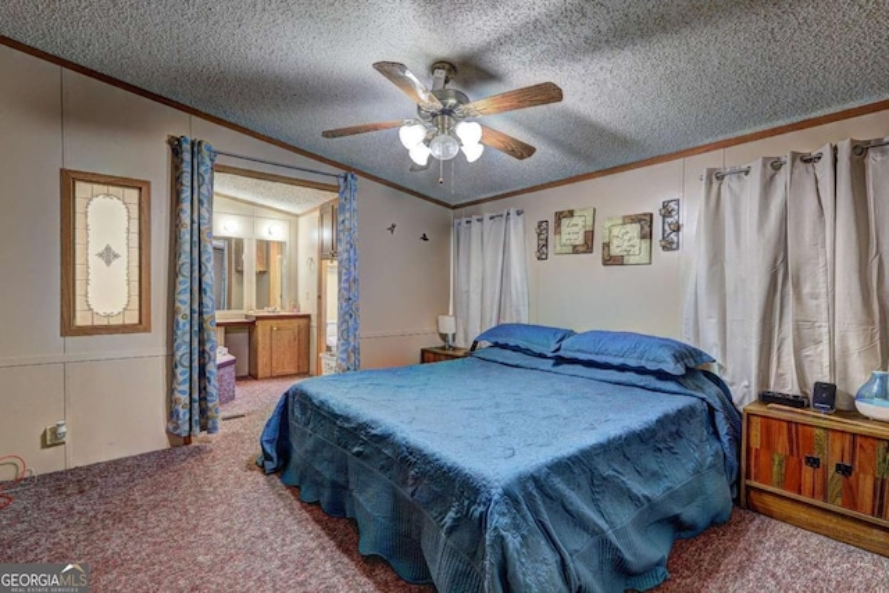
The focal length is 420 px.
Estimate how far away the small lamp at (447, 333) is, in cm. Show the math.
Edges: (445, 314), (447, 348)
Actual span ≈ 39.6 cm
Span in the image = sqrt((447 - 445)^2 + (348 - 314)^2) = 34 px
Depth = focal length * actual span / span in the image = 420 * 39.6 / 34 = 489.2 cm
